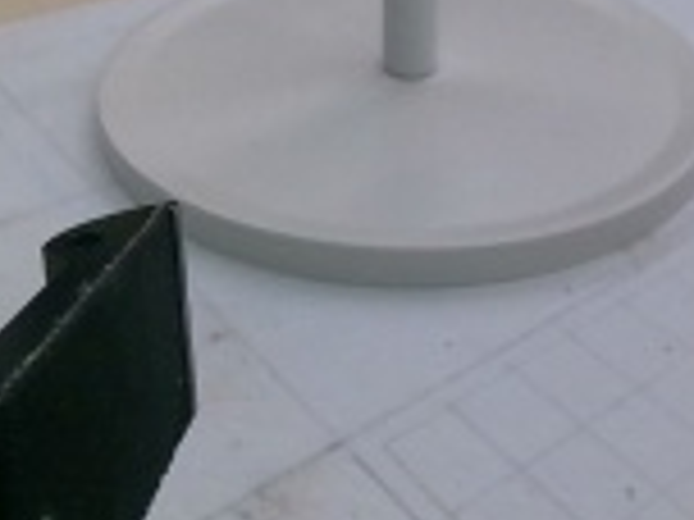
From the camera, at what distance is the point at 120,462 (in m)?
0.089

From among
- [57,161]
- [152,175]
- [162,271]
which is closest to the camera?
[162,271]

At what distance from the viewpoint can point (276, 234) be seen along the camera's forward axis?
10.54 inches

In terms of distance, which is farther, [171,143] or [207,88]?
[207,88]

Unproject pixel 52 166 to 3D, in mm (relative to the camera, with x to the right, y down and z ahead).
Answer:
(-90, -29, 316)

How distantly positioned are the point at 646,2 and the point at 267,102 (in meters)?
0.184

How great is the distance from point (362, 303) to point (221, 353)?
3.9cm

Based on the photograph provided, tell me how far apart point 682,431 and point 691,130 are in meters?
0.120

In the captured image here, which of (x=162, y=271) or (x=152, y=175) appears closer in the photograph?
(x=162, y=271)

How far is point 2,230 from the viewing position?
28.9 centimetres

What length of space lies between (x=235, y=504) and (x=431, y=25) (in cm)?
17.9

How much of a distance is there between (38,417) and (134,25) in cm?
34.3

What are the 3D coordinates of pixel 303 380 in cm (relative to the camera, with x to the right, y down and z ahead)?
(-1.0, 2.8, 23.9)

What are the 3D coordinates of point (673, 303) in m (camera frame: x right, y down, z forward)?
(0.086, 0.011, 0.255)

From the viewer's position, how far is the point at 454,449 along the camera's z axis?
8.66 inches

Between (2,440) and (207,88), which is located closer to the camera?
(2,440)

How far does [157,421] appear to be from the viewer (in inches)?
3.85

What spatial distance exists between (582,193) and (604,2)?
13.6 cm

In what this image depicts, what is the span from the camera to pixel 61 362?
0.257 ft

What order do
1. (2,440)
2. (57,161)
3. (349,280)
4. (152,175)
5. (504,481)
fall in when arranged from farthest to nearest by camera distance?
(57,161) → (152,175) → (349,280) → (504,481) → (2,440)

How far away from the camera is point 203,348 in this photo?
9.84 inches

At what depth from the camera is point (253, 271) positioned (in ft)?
0.894

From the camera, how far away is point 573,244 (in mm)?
268
